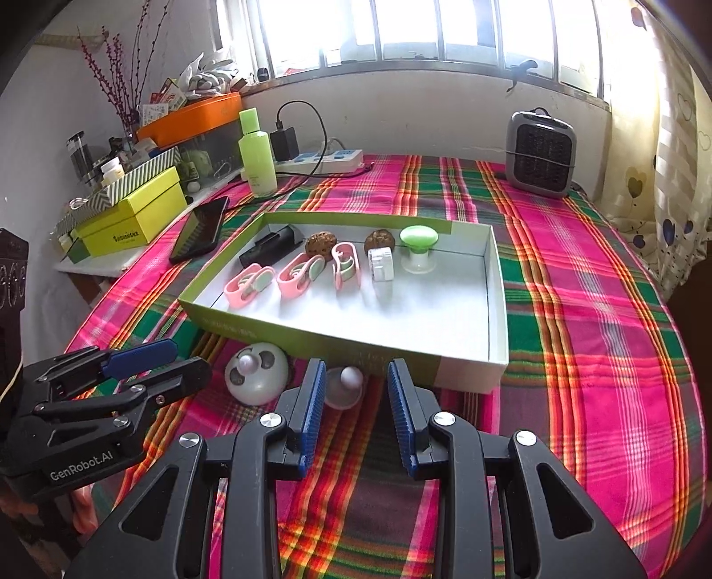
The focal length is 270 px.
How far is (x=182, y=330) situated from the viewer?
222 mm

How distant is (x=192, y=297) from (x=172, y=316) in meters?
0.06

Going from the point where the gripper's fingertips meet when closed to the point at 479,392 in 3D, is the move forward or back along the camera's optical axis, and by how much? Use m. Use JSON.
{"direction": "forward", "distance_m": 0.020}

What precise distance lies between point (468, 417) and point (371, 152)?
62.6 centimetres

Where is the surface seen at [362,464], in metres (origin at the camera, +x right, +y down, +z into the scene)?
(0.005, 0.091, 0.132)

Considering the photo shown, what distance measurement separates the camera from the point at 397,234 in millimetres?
256

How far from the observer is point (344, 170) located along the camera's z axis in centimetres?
45.4

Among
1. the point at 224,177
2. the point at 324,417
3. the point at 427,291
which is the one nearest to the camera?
the point at 324,417

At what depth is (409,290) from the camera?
0.22 metres

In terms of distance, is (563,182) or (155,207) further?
(155,207)

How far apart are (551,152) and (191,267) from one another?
53.3 cm

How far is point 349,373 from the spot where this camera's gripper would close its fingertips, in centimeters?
1.4

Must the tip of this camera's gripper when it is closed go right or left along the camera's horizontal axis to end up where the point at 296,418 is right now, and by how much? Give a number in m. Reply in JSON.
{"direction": "left", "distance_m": 0.020}

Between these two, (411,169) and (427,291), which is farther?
(411,169)

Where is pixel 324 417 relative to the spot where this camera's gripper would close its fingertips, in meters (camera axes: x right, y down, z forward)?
(-0.019, 0.036, 0.026)

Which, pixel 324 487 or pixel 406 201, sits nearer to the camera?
pixel 324 487

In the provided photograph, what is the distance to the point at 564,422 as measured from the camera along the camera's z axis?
12.3 cm

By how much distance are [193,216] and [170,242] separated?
0.188 ft

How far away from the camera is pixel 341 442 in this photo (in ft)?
0.47

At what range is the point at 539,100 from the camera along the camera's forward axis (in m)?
0.38

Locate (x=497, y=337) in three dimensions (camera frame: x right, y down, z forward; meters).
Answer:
(0.091, 0.024, 0.155)

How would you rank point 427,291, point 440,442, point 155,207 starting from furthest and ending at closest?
point 155,207 > point 427,291 > point 440,442

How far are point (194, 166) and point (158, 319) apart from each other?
18.59 inches

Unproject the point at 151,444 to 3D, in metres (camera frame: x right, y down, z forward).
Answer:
(-0.151, 0.108, 0.140)

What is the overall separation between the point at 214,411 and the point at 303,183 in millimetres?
396

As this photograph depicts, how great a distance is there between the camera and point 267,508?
4.7 centimetres

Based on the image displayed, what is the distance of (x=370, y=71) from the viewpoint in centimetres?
46.3
